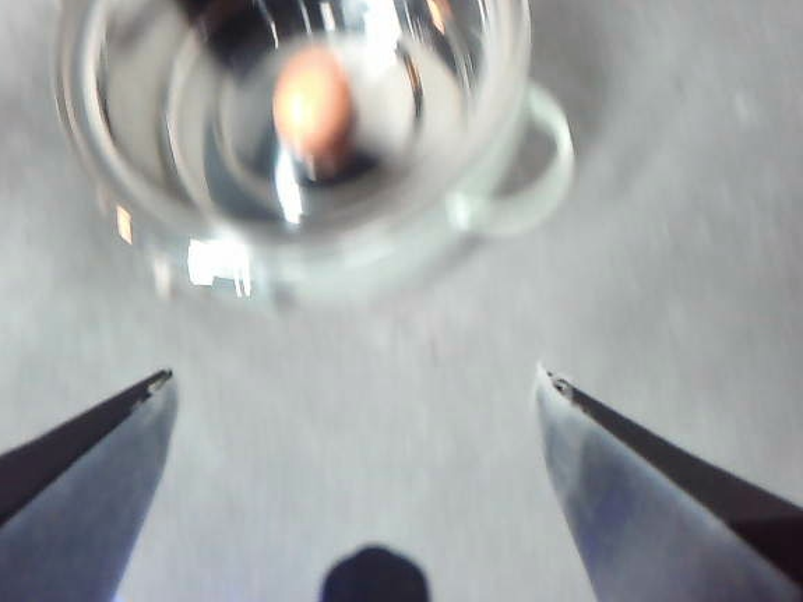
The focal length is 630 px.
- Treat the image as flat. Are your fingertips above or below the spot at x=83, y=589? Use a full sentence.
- In the image, the fingertips are above the spot at x=83, y=589.
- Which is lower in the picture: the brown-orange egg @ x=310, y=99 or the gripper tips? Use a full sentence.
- In the picture, the gripper tips appear lower than the brown-orange egg @ x=310, y=99.
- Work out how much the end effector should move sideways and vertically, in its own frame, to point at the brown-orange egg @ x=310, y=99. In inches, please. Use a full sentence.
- To line the gripper up with the brown-orange egg @ x=310, y=99 in its own frame, it should move 1.3 in to the left and 1.1 in up.
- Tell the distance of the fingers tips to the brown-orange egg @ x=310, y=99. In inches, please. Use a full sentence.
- The brown-orange egg @ x=310, y=99 is located 10.8 in from the end effector's fingertips.
